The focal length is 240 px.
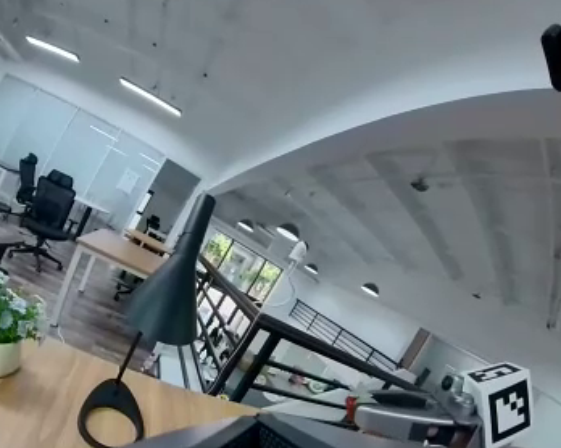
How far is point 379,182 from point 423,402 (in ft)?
13.233

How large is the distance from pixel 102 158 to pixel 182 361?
467.8cm

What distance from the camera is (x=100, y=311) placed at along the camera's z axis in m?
1.996

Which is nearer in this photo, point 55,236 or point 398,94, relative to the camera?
point 398,94

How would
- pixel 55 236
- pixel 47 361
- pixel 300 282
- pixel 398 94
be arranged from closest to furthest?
pixel 47 361 → pixel 398 94 → pixel 55 236 → pixel 300 282

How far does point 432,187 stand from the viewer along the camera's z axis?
10.626 feet

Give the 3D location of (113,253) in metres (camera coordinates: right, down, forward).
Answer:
(-1.292, 0.173, 1.645)

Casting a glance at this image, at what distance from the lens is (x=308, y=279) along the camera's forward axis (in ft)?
24.114

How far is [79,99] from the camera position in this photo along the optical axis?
403.7 centimetres

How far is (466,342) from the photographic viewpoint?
4377 millimetres

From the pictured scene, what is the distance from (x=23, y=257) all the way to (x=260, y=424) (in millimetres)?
3451

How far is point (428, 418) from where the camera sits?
6.59 inches

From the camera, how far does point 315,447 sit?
0.197 ft

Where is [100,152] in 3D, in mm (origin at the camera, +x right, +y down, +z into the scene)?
(-3557, -1672, 4335)

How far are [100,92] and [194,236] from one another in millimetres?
5848

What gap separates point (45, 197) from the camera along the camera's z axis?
89.93 inches

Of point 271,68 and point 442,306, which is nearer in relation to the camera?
point 271,68

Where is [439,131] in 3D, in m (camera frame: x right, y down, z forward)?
(0.724, -0.456, 1.066)

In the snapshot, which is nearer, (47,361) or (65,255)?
(47,361)

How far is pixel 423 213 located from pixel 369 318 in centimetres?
358.8

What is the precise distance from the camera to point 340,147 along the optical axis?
1.664 metres

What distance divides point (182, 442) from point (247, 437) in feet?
0.090

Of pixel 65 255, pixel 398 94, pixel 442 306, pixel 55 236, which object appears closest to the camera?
pixel 398 94
